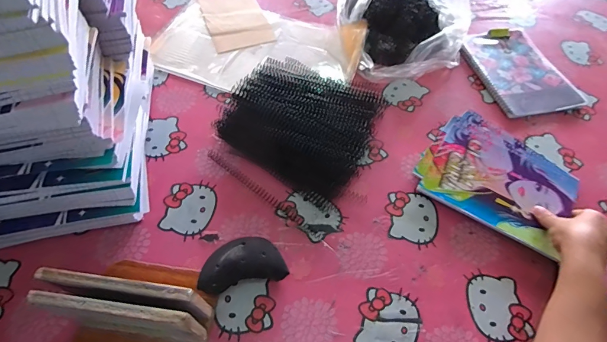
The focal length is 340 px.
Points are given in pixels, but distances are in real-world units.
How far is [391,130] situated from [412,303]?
0.916ft

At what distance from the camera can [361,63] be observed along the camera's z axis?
638mm

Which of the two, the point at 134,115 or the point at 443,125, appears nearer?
the point at 134,115

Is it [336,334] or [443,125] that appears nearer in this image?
[336,334]

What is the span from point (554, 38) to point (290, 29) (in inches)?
22.34

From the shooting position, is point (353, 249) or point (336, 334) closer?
point (336, 334)

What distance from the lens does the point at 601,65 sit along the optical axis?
27.24 inches

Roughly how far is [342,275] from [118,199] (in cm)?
29.7

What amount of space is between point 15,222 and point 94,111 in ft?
0.569

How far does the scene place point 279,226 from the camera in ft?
1.576

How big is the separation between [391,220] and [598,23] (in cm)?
72.9

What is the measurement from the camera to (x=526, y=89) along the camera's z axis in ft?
2.070

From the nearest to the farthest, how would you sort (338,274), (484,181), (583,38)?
(338,274) → (484,181) → (583,38)

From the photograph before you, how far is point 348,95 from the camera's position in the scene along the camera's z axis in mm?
575

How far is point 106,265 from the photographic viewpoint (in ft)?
1.432

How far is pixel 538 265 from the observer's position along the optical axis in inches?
17.89

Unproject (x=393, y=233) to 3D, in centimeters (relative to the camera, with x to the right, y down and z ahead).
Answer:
(12.6, 8.7, 47.9)

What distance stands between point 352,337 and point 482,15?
746 mm

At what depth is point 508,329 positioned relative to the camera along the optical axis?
41.6 cm

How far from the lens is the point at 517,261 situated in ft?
1.512

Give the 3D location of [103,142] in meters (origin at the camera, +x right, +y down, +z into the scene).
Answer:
(-0.229, -0.033, 0.391)

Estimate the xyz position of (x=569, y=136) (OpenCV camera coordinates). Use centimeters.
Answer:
(45.3, -5.9, 58.3)

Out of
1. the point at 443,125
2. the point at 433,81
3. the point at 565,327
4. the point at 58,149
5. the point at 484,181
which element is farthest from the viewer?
the point at 433,81
